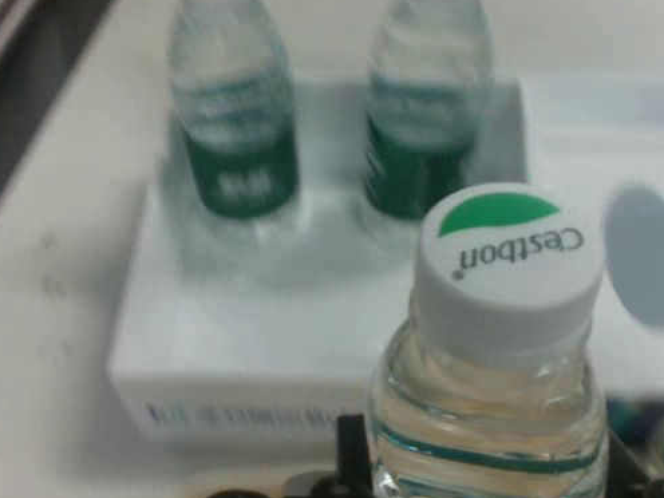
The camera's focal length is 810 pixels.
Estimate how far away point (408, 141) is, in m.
0.396
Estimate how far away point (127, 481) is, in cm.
41.5
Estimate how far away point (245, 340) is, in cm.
45.4
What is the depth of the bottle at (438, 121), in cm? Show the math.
True size ≈ 5.4 cm
Opposite edges: (368, 116), (479, 124)
Size in pixels = √((479 − 368)² + (124 − 116)²) = 111 px
Depth = focal length × true size / size in pixels = 810 × 5.4 / 111 = 39.4 cm
